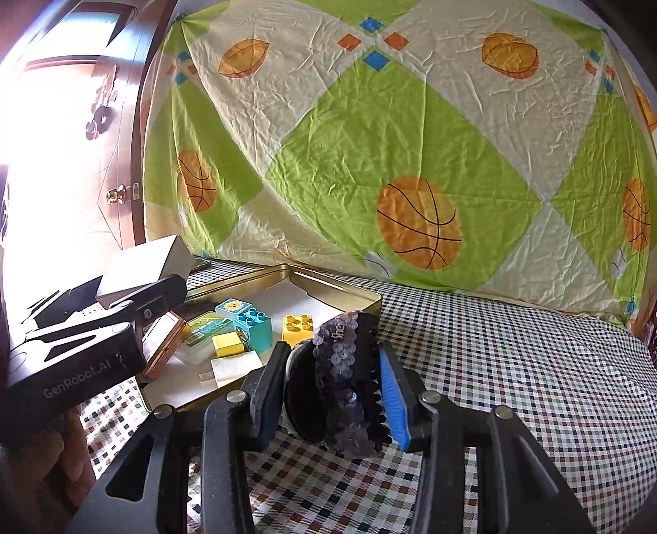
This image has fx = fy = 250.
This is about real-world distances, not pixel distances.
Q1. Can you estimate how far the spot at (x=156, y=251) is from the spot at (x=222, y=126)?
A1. 0.492m

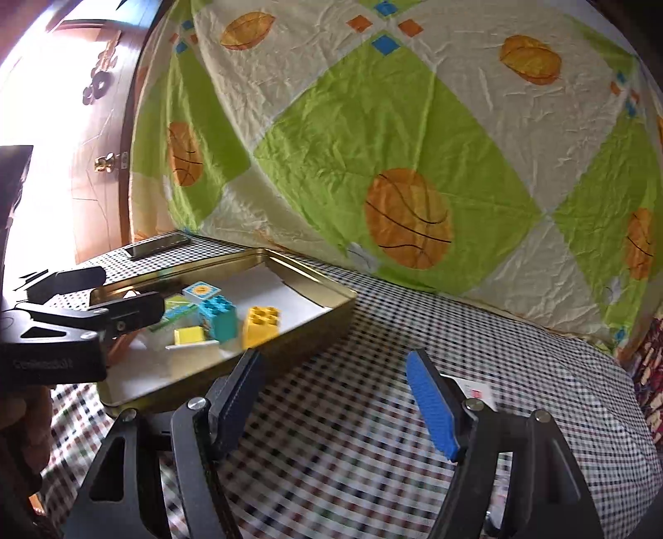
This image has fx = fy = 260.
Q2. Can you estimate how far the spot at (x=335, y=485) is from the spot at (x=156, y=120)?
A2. 0.802m

